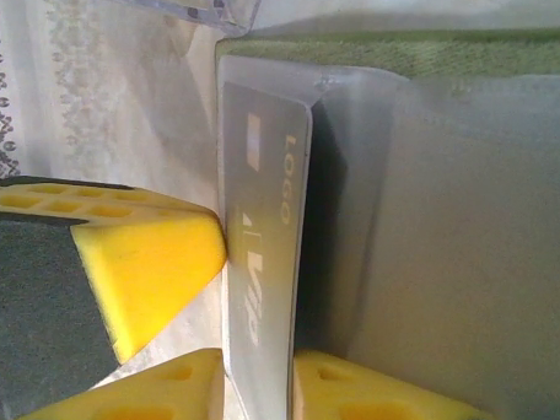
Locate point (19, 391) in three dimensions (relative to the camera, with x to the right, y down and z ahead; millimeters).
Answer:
(-62, 43, 112)

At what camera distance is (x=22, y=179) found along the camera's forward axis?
0.144 m

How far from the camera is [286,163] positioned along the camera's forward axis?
0.086 metres

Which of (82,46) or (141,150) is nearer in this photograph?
(141,150)

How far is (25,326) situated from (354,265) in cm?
7.7

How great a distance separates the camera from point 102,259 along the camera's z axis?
10.6 cm

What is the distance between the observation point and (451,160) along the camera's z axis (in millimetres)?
63

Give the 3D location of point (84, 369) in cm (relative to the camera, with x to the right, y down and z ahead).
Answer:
(-4.6, 3.7, 11.2)

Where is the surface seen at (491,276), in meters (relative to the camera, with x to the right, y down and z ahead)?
(0.027, 0.008, 0.062)

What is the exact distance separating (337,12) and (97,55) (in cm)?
21.8

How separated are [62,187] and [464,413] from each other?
0.395 feet

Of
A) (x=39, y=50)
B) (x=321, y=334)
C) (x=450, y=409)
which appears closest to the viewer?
(x=450, y=409)

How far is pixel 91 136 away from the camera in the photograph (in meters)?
0.321

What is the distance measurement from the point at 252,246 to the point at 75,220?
0.135ft

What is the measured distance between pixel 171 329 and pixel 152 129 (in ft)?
0.298

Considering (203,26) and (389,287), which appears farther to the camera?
(203,26)

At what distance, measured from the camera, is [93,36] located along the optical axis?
0.882 feet

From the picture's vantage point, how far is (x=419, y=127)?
6.6 cm

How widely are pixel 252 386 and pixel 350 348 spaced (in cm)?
3.8

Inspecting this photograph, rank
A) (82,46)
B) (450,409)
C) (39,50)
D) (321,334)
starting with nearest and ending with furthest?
(450,409) → (321,334) → (82,46) → (39,50)

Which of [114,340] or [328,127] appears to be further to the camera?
[114,340]

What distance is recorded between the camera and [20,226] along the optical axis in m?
0.103

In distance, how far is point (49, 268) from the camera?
106 millimetres
